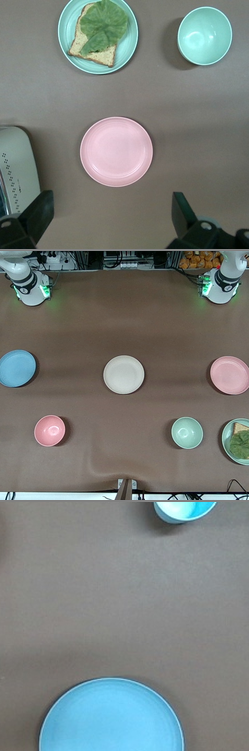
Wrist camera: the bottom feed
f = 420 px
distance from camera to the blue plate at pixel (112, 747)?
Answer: 592 mm.
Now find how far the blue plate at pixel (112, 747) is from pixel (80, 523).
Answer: 313 mm.
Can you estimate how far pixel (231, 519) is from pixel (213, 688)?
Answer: 228 mm.
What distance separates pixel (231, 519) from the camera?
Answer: 586 mm.
